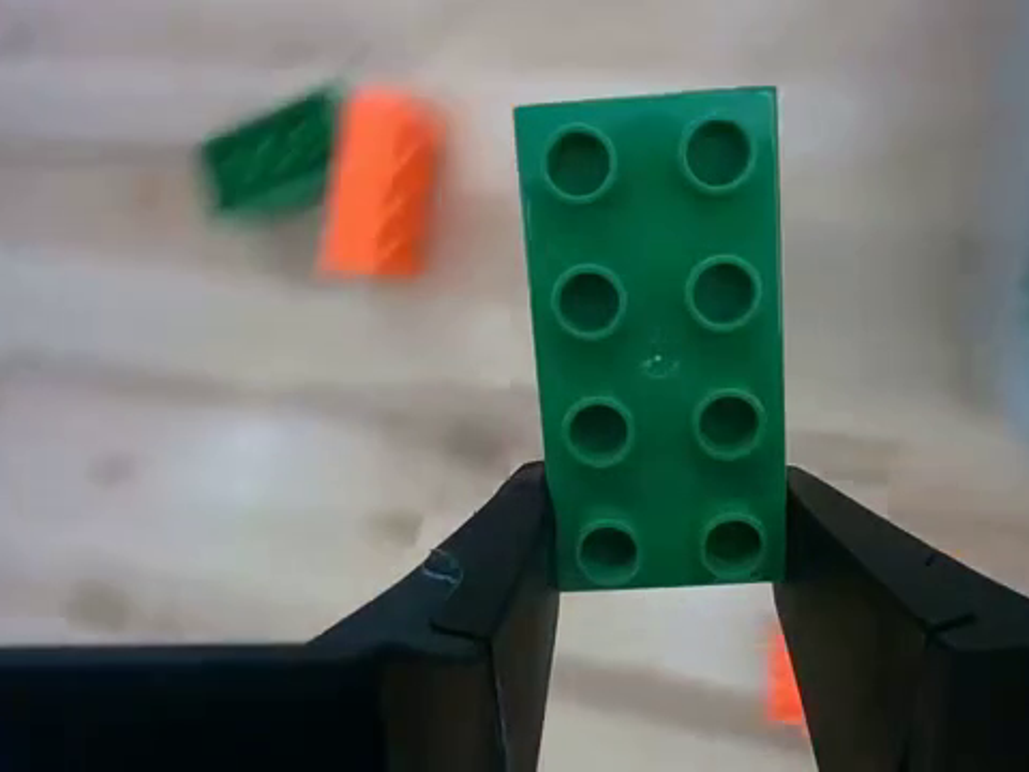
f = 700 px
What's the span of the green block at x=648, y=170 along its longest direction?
0.061 metres

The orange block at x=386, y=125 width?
0.036 metres

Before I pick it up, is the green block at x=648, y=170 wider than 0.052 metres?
No

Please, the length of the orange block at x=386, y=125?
0.064 metres

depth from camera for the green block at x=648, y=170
0.081 metres

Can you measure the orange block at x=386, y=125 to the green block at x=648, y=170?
0.194 metres

